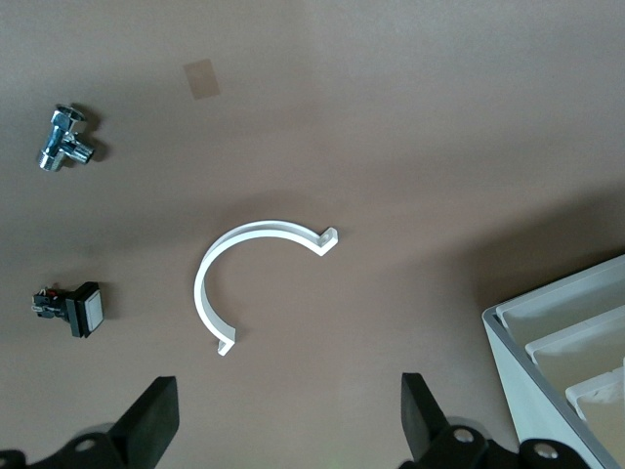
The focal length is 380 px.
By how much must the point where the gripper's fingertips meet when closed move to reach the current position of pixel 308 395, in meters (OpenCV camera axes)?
(0.000, 0.153, 0.354)

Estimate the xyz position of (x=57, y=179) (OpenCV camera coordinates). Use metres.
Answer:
(-0.243, -0.056, 0.353)

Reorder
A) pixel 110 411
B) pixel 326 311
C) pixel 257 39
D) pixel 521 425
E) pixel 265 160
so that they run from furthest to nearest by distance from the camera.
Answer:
1. pixel 521 425
2. pixel 110 411
3. pixel 326 311
4. pixel 265 160
5. pixel 257 39

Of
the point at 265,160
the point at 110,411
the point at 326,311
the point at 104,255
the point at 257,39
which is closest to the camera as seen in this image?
the point at 257,39

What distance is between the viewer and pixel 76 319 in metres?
0.384

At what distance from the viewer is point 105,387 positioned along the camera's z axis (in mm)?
471

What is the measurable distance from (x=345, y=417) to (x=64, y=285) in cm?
40.3

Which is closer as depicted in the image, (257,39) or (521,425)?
(257,39)

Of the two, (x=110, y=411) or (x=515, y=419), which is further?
(x=515, y=419)

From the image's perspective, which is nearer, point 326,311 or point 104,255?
point 104,255

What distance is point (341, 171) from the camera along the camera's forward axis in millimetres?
382

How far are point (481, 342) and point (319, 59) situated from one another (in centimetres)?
41.3

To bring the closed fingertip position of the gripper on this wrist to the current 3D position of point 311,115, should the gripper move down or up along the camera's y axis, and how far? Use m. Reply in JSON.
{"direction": "up", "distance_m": 0.177}

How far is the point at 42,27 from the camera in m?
0.300

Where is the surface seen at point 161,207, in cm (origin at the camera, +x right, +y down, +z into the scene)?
(-15.4, -3.1, 37.7)

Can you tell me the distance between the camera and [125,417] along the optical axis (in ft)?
0.384

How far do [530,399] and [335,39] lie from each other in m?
0.428

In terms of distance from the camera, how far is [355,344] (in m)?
0.487

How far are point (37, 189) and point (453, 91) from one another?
406 mm

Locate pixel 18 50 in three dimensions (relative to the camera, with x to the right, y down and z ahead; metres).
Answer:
(-0.241, -0.152, 0.305)

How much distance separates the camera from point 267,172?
0.373 meters

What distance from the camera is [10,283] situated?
395 millimetres

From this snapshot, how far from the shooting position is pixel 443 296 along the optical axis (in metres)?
0.468

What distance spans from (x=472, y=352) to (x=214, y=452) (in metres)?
0.397

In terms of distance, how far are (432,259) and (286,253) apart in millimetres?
170

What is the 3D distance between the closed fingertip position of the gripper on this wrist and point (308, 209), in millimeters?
250

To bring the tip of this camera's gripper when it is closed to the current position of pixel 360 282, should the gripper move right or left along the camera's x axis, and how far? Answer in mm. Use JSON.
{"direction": "right", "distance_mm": 63}
